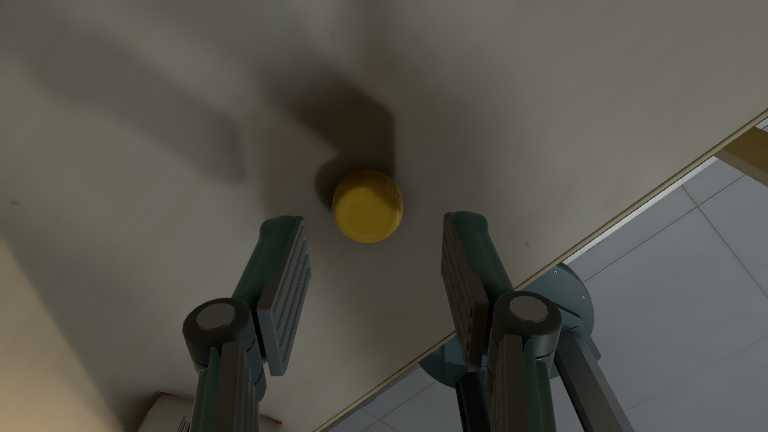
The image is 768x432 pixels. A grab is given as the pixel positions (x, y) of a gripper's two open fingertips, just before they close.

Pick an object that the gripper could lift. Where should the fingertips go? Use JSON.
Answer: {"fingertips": [[306, 199], [430, 204]]}

